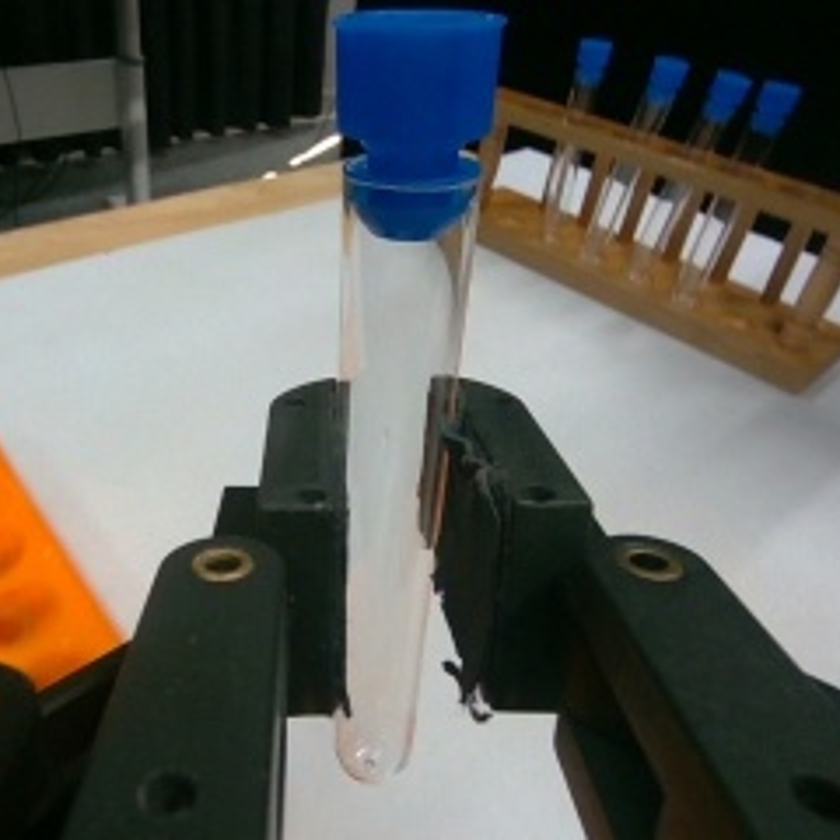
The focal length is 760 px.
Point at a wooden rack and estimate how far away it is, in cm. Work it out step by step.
Position in the image: (768, 334)
Opposite edges: (652, 323), (707, 154)
Size in pixels = sqrt((707 - 652)^2 + (323 - 154)^2) = 178 px
Physical size ≈ 8.9 cm
Distance = focal length * physical size / size in pixels = 760 * 8.9 / 178 = 38.0 cm
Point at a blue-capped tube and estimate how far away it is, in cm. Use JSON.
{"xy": [670, 68], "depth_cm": 37.8}
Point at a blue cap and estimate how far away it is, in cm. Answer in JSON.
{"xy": [733, 85], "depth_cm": 35.9}
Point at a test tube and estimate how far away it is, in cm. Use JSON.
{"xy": [418, 57], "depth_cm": 6.0}
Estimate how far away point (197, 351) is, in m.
0.361
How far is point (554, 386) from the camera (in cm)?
36.3
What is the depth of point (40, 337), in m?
0.359
